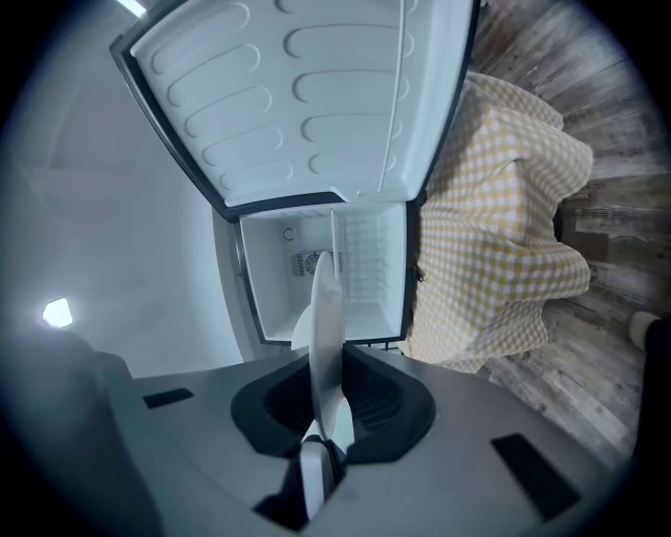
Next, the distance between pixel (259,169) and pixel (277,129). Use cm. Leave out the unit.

7.9

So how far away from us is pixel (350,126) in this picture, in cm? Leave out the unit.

18.1

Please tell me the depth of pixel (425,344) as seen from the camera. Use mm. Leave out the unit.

354

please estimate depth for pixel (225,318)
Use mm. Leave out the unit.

1412

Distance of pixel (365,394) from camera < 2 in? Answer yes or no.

No.

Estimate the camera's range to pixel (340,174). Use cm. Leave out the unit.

25.6

